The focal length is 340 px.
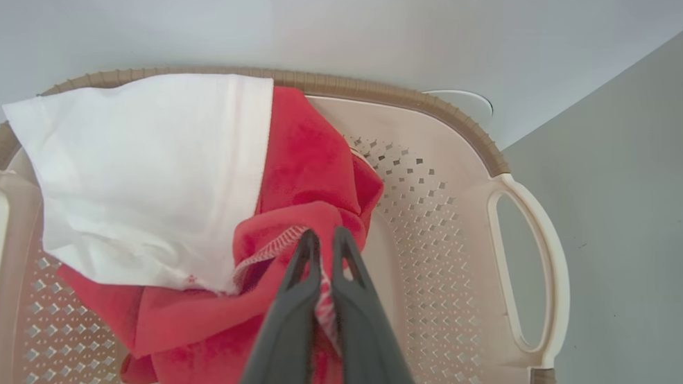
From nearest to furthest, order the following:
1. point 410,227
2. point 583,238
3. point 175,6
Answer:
1. point 175,6
2. point 410,227
3. point 583,238

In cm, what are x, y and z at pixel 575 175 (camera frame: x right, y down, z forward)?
(31.4, -2.3, 46.5)

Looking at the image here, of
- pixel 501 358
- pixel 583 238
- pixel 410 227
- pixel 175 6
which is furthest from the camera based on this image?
pixel 583 238

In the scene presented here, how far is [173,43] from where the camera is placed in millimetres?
168

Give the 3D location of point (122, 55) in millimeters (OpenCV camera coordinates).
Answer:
(-117, -73, 171)

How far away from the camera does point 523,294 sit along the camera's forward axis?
388 millimetres

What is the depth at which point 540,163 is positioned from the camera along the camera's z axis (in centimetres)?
45.7

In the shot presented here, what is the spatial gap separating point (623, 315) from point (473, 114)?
343 millimetres

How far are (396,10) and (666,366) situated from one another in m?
0.528

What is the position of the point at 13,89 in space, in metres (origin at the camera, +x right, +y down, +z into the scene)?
(-0.195, -0.061, 0.184)

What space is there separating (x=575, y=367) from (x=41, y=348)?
485mm

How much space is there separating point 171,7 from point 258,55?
4.9 cm

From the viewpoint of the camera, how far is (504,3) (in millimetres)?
165

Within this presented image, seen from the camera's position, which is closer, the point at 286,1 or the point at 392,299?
the point at 286,1

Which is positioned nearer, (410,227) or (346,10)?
(346,10)

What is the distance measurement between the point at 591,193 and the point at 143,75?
531 mm

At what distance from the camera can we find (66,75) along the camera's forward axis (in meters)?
0.180

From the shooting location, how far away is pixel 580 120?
499mm

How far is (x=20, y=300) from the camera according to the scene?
18.7 centimetres

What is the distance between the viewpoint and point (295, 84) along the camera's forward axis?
0.666 ft

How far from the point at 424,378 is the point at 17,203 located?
0.277 meters

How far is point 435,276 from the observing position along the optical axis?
24.5 cm
